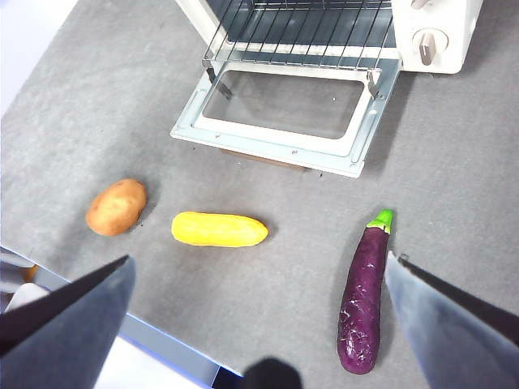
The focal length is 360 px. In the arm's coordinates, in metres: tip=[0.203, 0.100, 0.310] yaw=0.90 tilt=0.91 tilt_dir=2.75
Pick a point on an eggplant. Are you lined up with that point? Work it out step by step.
Eggplant: at (359, 315)
Going straight down, the gripper lands at: (358, 352)
Gap right in the picture ≈ 0.006 m
Gap up in the picture ≈ 0.031 m
Picture right, in the arm's axes = (cos(yaw), sin(yaw)) = (cos(0.90), sin(0.90)) = (0.622, 0.783)
Picture up, in the arm's axes = (-sin(yaw), cos(yaw)) = (-0.783, 0.622)
Move = gap right × picture right + gap up × picture up = 0.006 × (0.622, 0.783) + 0.031 × (-0.783, 0.622) = (-0.021, 0.024) m
New position = tip + move = (0.203, 0.100) + (-0.021, 0.024) = (0.182, 0.124) m
Length of the move = √((-0.021)² + 0.024²) = 0.032 m
Lined up (within 0.02 m)? 0.032 ≥ 0.02, so no
